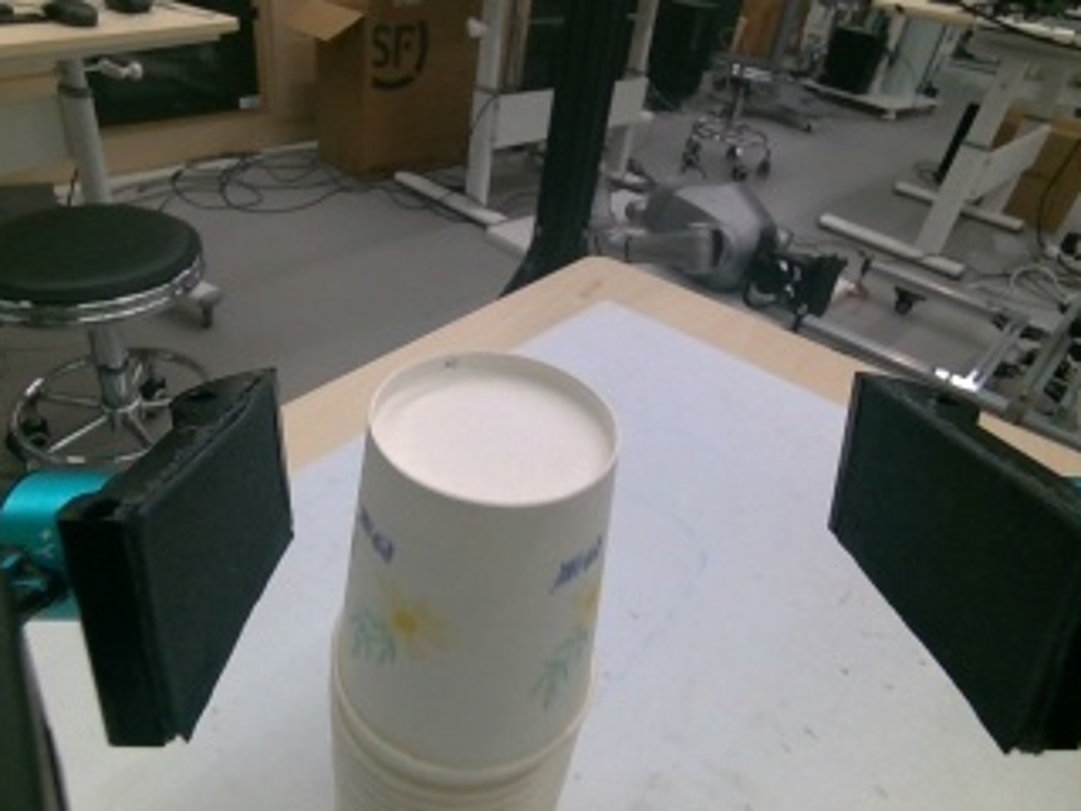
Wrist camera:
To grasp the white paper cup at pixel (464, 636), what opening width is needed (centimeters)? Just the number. 5.6
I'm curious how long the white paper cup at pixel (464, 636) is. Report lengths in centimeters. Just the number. 9.9
